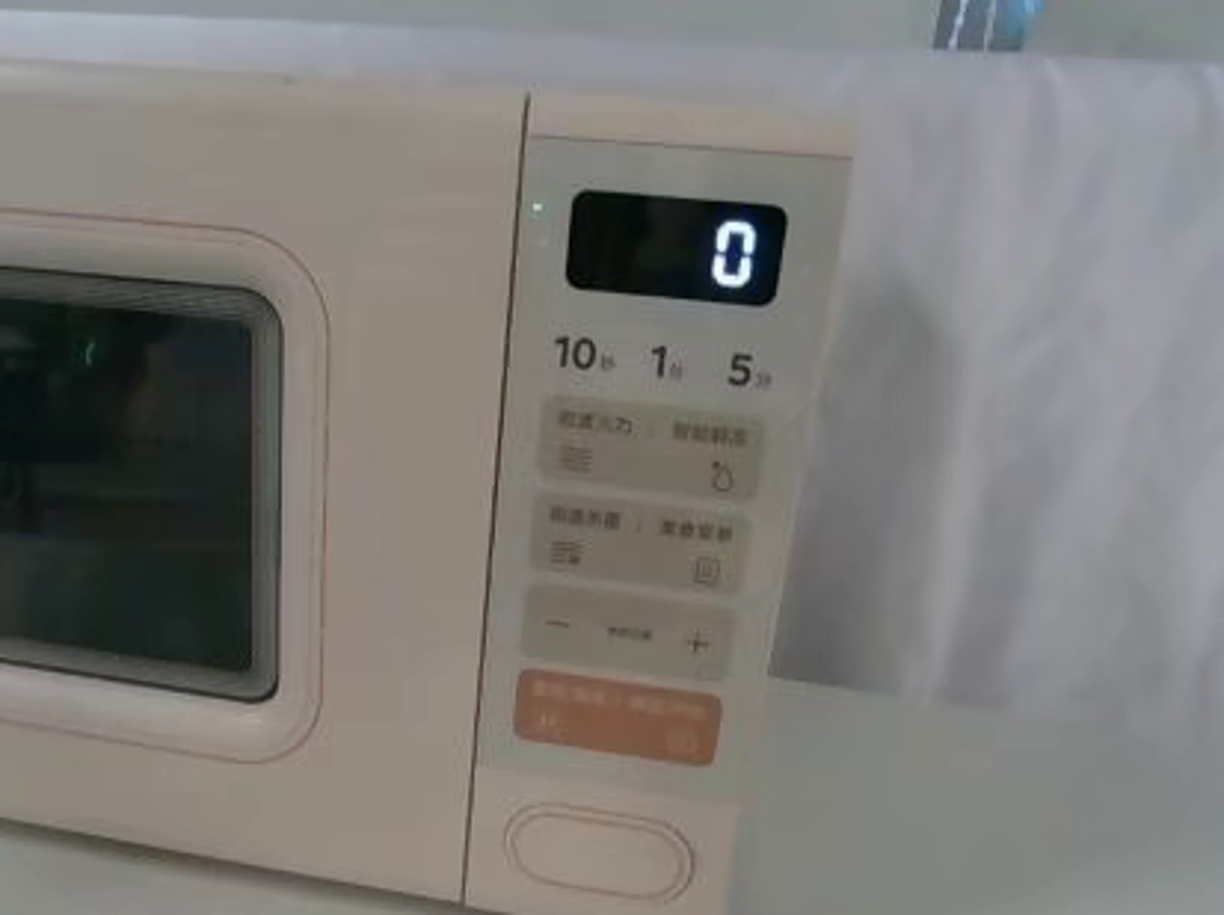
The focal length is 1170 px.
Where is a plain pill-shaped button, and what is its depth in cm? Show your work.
Position in the image: (603, 848)
Opposite edges: (509, 840), (691, 867)
Span in the image = sqrt((691 - 509)^2 + (867 - 840)^2) = 184 px
True span: about 5.6 cm
Depth = focal length * true span / span in the image = 1170 * 5.6 / 184 = 35.6 cm
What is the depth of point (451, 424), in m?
0.317
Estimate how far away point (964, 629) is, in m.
0.655
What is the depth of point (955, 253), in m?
0.591
